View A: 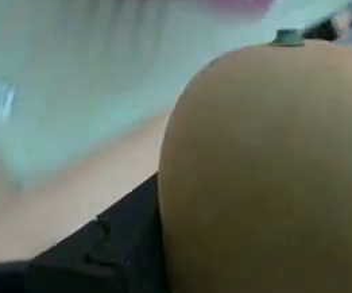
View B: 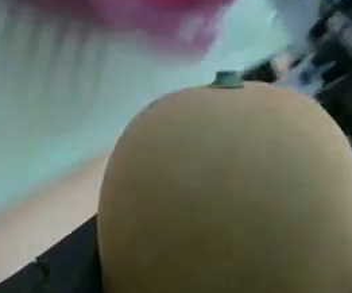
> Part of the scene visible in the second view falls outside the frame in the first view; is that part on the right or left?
Right.
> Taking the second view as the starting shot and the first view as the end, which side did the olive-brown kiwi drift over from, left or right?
Left.
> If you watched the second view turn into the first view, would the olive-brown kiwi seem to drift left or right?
Right.
